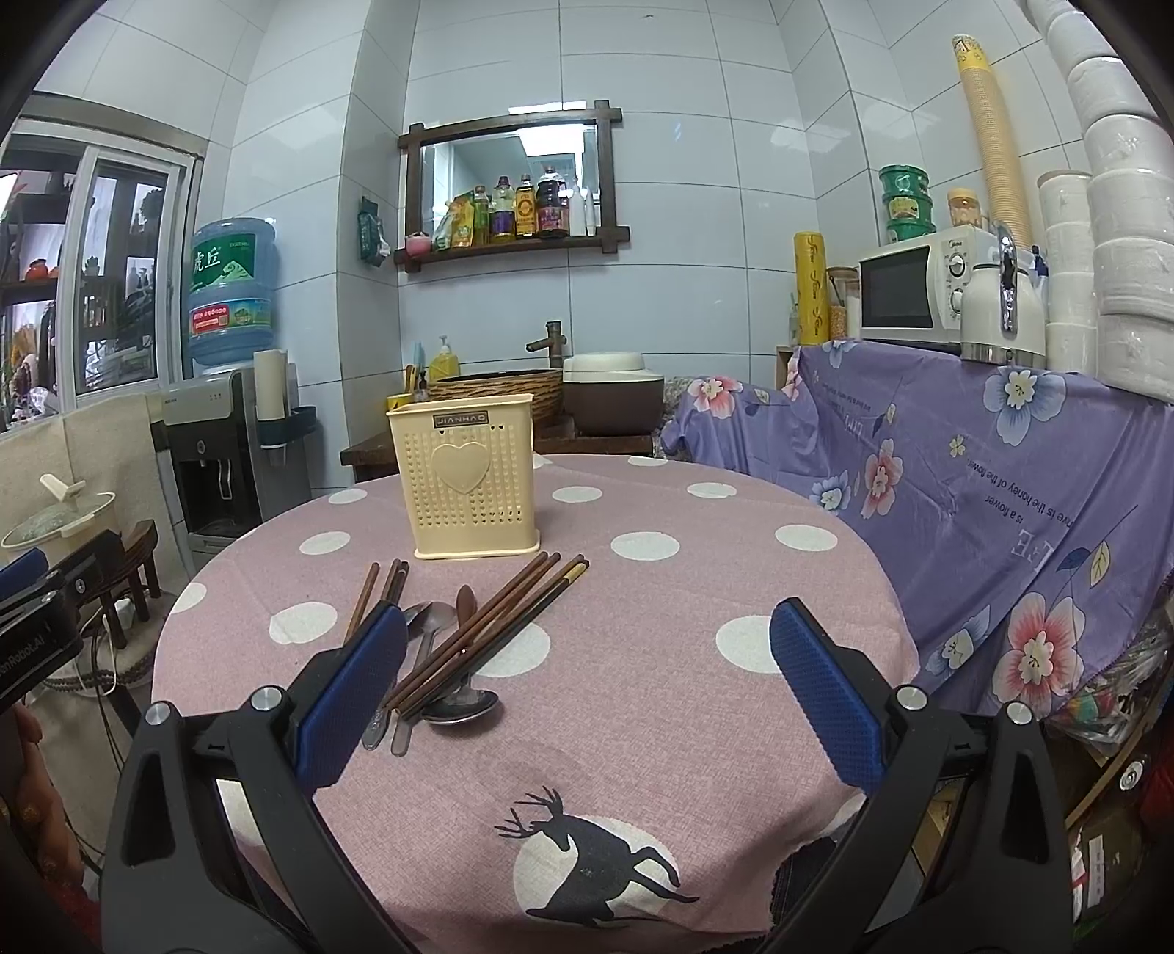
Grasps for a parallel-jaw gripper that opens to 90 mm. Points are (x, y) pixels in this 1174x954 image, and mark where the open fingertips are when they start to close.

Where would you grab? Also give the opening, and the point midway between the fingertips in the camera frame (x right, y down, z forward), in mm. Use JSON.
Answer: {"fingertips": [[443, 612], [532, 627]], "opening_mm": 79, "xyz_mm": [-80, 114, 334]}

